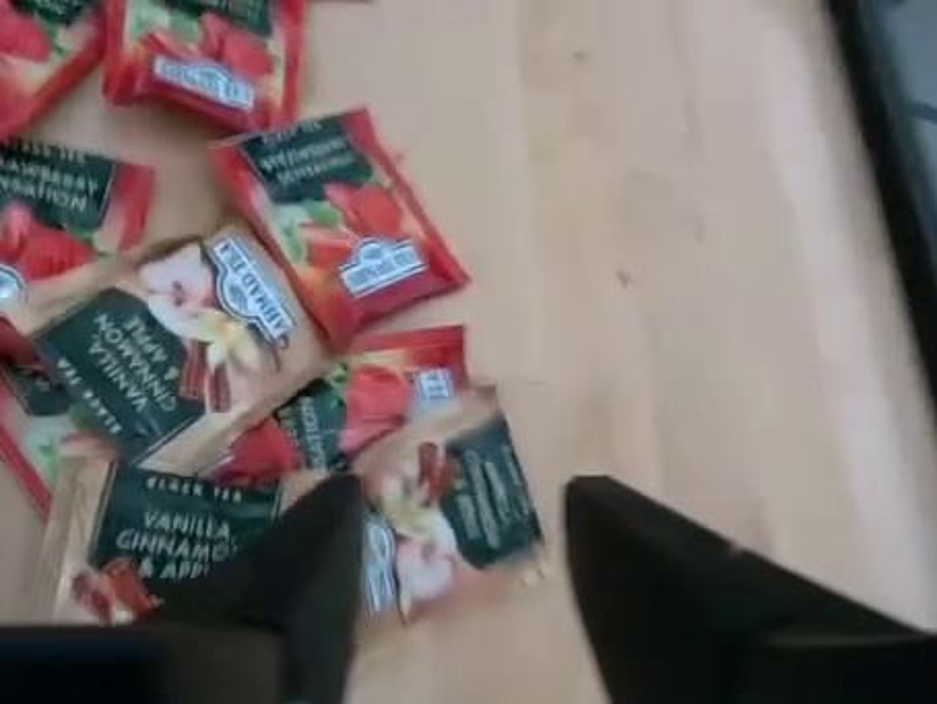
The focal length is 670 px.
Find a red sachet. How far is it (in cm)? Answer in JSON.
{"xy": [201, 52], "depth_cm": 22.1}
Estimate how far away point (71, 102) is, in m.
0.207
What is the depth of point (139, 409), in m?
0.181
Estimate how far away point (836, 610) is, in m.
0.061
